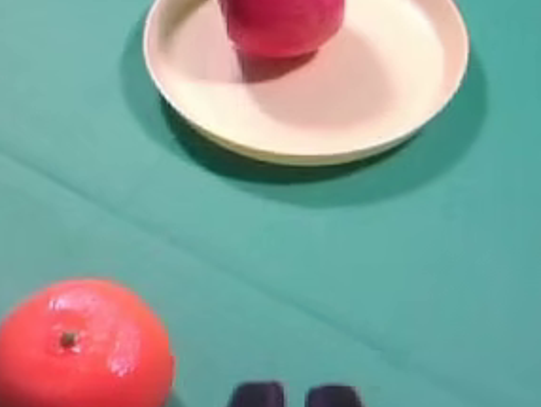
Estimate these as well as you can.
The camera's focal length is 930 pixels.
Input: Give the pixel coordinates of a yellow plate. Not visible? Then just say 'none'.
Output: [403, 72]
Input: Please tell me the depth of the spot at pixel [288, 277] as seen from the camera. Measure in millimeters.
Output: 458 mm
